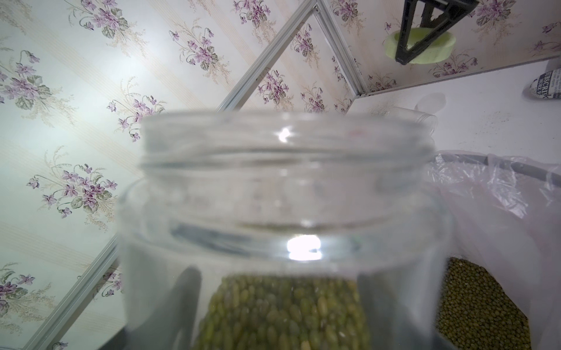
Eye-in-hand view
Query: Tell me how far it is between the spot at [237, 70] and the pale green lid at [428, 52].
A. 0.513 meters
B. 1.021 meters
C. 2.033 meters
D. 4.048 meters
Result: A.
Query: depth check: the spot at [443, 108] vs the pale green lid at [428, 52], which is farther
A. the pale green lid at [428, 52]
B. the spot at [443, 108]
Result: B.
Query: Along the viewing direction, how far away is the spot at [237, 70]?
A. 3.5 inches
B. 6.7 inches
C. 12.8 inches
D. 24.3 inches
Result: D.
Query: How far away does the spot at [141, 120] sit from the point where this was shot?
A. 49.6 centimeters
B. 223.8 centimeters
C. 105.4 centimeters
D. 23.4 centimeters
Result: A.
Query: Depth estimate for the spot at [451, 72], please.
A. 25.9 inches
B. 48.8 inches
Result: A.
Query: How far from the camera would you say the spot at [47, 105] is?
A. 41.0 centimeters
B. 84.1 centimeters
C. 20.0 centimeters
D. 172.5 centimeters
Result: A.
